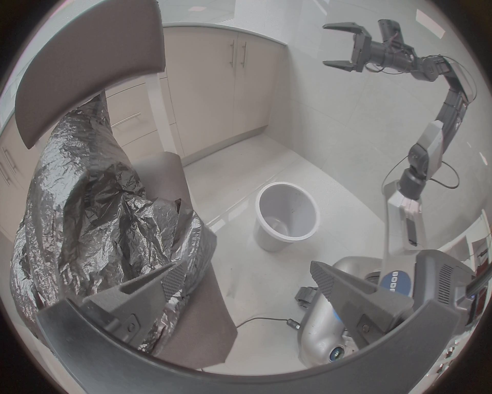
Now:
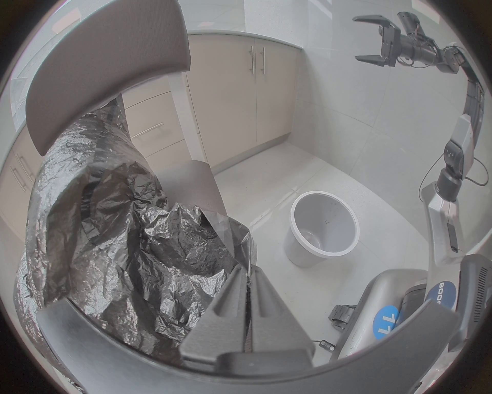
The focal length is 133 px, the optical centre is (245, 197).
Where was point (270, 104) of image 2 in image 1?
[248, 96]
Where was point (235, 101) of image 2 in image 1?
[212, 92]
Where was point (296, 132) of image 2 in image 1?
[272, 125]
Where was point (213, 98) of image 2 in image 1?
[191, 89]
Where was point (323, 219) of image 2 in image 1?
[289, 208]
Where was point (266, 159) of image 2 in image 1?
[242, 149]
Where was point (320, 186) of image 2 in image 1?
[291, 178]
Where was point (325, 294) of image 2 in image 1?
[292, 277]
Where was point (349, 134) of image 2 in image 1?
[322, 131]
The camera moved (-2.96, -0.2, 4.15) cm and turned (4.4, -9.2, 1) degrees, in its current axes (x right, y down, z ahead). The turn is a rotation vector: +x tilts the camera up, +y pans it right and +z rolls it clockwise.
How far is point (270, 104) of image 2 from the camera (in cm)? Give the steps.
Match in image 1: (248, 96)
Lens distortion: too large to triangulate
Depth by eye ≈ 74.4 cm
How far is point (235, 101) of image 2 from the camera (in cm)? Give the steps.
Match in image 1: (212, 92)
Lens distortion: too large to triangulate
Depth by eye ≈ 60.0 cm
